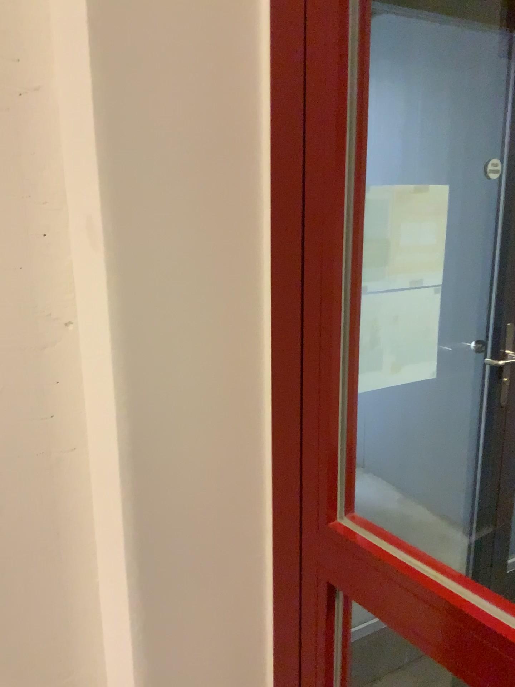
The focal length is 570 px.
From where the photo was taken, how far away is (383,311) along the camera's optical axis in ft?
5.61

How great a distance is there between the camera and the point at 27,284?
0.74m

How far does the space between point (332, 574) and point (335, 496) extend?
11 cm

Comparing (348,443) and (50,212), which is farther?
(348,443)

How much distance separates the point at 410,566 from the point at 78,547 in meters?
0.48

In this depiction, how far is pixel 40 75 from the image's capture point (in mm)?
709

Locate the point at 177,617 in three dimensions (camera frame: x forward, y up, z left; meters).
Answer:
(0.87, -0.43, 0.12)

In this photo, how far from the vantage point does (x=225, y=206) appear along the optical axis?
79 centimetres

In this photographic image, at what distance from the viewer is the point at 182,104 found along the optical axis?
0.73m

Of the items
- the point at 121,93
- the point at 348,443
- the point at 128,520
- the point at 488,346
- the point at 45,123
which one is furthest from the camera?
the point at 488,346

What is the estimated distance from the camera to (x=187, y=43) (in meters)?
0.72

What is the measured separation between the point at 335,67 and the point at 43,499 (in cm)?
70

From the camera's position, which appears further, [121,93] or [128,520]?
[128,520]

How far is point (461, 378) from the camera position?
1420 millimetres

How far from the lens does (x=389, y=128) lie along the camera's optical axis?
2.93m

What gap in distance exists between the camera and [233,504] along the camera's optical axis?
90 cm

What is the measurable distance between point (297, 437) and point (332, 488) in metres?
0.09

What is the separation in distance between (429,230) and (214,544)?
121 cm

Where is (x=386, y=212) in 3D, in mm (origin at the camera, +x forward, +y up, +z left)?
(1670, 363, -381)

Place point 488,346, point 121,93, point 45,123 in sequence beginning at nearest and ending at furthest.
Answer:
point 121,93, point 45,123, point 488,346

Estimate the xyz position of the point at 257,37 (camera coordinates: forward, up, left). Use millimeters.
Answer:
(782, 410, -1)

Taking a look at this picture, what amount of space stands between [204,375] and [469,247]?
0.86 m

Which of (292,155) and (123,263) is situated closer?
(123,263)
